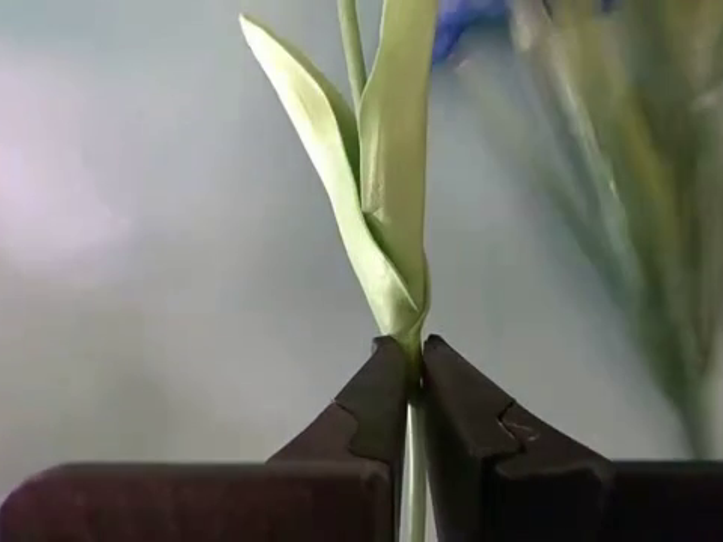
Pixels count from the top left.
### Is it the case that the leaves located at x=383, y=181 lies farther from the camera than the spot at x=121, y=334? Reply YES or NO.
NO

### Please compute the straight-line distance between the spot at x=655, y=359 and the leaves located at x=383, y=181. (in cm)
That's roughly 12.3 centimeters.

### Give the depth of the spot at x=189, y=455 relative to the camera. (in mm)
That's 196 millimeters.

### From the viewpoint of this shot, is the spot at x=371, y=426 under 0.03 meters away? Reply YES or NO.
NO

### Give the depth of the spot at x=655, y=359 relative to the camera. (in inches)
Maybe 6.4 inches.

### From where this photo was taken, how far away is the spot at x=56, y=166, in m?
About 0.183 meters from the camera.

